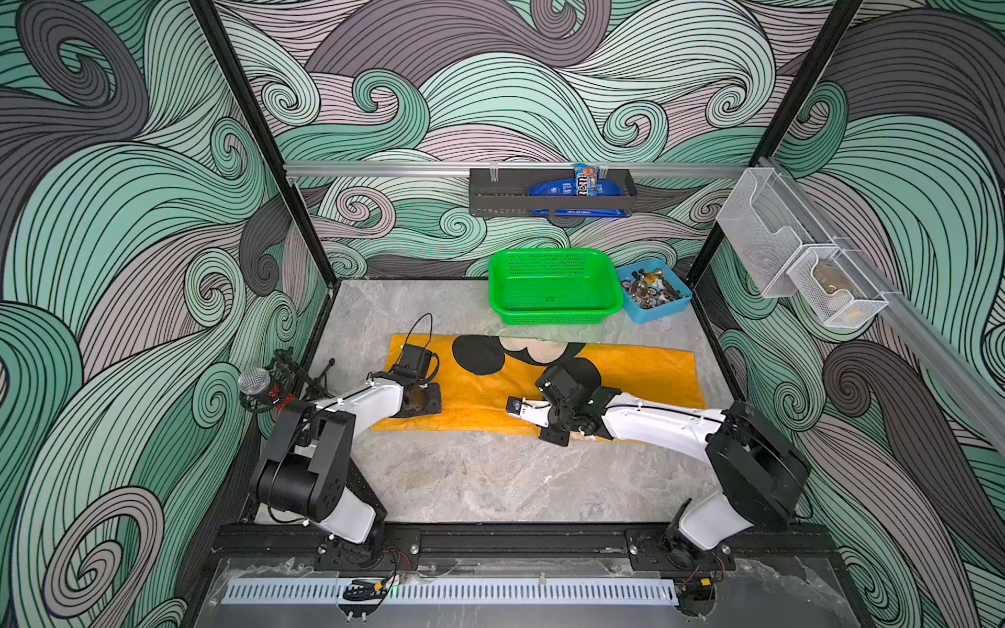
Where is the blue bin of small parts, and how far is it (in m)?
(651, 290), 1.199 m
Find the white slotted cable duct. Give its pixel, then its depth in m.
(658, 592), 0.708 m
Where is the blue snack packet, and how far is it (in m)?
(586, 181), 0.915 m
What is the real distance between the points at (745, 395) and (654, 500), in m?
0.43
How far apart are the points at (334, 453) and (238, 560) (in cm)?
52.1
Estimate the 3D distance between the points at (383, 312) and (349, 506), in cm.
65.7
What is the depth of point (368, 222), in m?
1.12
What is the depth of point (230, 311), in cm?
80.9
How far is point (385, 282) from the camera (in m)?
1.23
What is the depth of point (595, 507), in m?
0.80
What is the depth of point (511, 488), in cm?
82.7
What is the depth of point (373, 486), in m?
0.83
